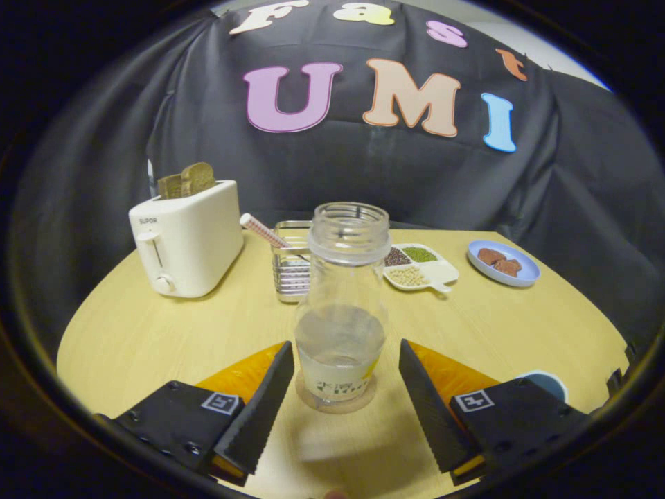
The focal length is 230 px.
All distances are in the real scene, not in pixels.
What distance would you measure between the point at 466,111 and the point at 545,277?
2.271 feet

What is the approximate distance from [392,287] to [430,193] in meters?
0.507

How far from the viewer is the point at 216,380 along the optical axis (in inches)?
3.39

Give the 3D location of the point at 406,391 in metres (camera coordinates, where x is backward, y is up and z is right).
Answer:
(-0.176, -0.163, 0.071)

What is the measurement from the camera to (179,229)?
0.249 m

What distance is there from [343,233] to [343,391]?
0.134 m

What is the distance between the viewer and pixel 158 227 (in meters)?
0.236

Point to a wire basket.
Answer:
(290, 267)

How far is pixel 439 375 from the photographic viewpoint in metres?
0.088

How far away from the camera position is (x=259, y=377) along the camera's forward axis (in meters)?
0.095

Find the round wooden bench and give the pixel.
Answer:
(132, 339)

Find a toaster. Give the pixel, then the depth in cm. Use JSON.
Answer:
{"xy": [186, 238], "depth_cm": 26.2}

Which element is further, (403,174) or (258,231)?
(403,174)

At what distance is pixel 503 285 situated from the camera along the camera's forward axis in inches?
14.62

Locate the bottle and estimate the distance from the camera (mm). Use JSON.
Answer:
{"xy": [341, 305], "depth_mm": 105}

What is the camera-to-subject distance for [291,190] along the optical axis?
691 millimetres

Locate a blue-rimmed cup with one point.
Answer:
(548, 381)

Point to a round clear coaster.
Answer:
(338, 407)

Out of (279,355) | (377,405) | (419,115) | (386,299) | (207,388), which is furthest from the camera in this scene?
(419,115)

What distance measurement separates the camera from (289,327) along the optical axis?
27.4cm

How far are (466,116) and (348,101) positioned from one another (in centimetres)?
43.0

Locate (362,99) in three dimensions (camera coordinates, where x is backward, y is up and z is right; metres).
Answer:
(-0.557, 0.540, 0.079)

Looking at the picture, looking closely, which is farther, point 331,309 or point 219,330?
point 219,330
